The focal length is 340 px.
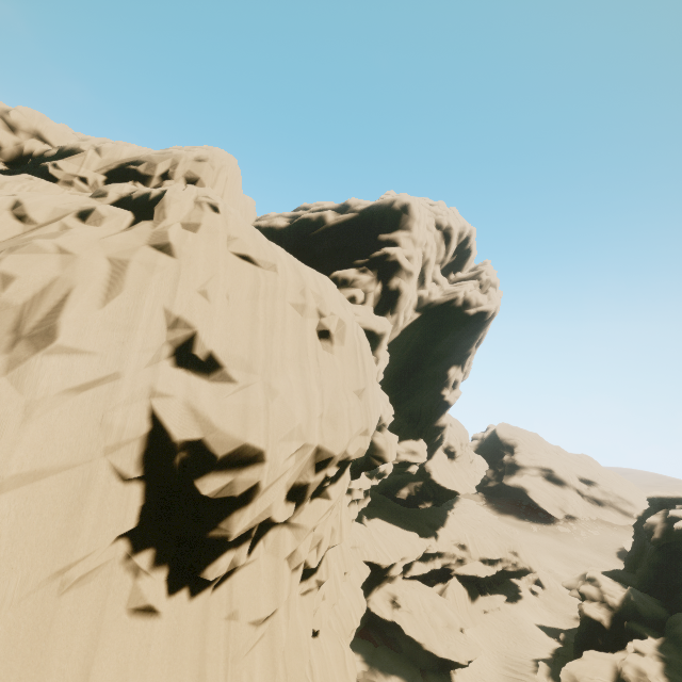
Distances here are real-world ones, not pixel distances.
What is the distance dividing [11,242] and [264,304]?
7.32 meters

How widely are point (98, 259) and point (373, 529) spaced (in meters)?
37.6

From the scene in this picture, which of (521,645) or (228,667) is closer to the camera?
(228,667)

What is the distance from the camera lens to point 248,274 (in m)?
12.2

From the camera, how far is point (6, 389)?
20.6ft

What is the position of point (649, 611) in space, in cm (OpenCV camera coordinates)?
(2775, 2430, 3067)

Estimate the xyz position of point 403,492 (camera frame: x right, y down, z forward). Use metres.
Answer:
(8.35, 20.35, 45.69)

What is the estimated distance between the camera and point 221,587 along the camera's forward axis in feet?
31.1

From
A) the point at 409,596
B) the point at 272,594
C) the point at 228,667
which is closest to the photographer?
the point at 228,667

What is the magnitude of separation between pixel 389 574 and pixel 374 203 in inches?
1453

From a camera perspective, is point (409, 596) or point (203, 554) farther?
point (409, 596)

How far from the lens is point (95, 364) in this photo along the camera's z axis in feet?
24.9

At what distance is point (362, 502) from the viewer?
33.5 m

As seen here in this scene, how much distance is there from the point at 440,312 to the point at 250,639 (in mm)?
31881

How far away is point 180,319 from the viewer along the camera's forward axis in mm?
9648

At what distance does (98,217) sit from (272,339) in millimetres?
7413

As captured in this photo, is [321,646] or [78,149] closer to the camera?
[321,646]

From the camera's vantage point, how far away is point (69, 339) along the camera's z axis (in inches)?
276

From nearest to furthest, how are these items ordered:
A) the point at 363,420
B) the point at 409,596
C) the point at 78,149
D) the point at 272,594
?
the point at 272,594 → the point at 363,420 → the point at 78,149 → the point at 409,596

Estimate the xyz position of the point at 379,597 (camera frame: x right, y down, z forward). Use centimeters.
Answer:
(378, 2492, 3316)

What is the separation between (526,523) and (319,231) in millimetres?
82371

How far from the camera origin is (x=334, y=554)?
49.5 feet

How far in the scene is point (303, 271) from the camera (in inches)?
598
